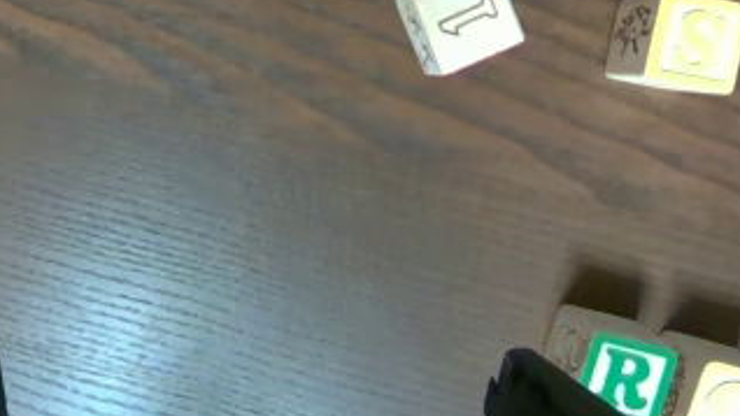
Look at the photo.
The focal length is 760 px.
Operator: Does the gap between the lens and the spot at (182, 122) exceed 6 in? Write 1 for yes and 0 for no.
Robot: 1
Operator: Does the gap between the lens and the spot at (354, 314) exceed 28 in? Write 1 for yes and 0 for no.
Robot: 0
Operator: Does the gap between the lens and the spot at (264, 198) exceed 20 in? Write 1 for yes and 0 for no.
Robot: 0
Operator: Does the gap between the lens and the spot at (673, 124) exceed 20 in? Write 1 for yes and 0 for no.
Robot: 0
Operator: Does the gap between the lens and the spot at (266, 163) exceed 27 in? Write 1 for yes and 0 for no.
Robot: 0
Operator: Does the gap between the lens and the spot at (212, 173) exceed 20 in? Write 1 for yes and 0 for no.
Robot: 0
